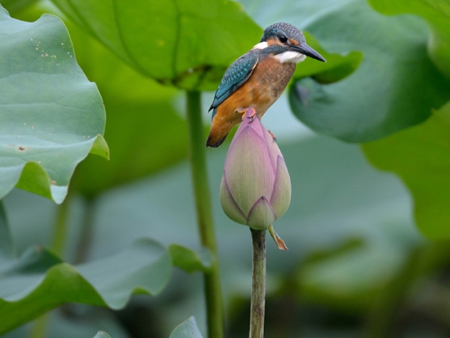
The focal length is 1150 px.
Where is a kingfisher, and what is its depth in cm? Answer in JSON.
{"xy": [257, 78], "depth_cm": 106.3}
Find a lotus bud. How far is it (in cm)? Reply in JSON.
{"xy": [254, 176], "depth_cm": 98.6}
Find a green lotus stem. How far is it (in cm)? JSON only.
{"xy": [206, 222], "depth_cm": 140.4}
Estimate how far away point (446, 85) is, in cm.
141.9
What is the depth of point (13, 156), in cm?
108.1
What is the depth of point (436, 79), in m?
1.419
